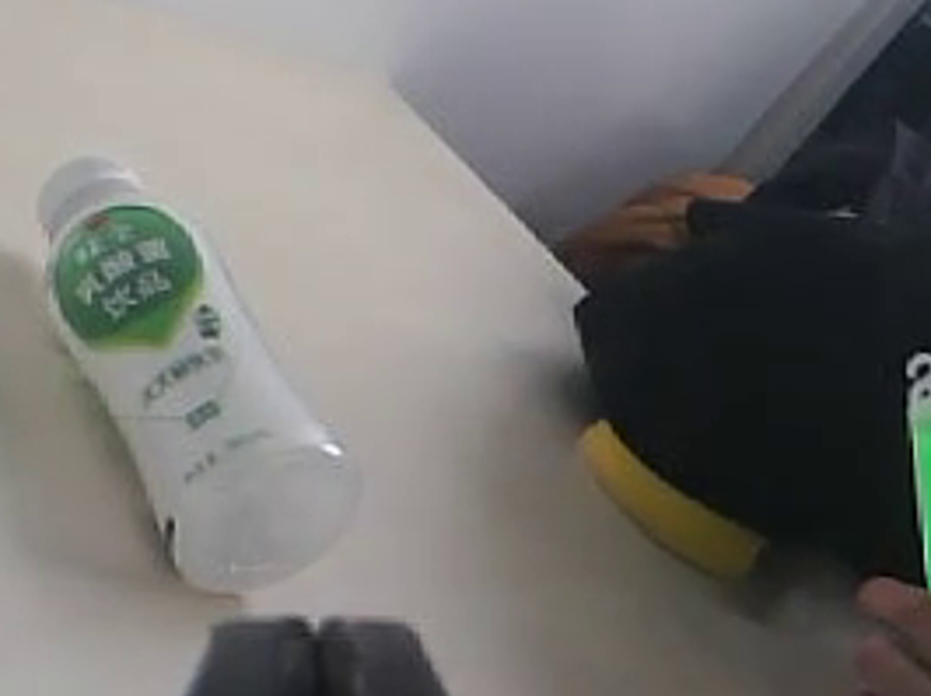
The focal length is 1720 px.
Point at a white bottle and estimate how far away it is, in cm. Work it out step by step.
Position in the image: (253, 487)
Edge pixels: (113, 413), (250, 322)
Span in the image = √((250 - 113)² + (413 - 322)²) = 164 px
Actual span ≈ 5.4 cm
Depth = focal length · actual span / span in the image = 1720 · 5.4 / 164 = 56.6 cm
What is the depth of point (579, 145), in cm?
142.3
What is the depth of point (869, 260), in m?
0.810
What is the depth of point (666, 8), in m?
1.358
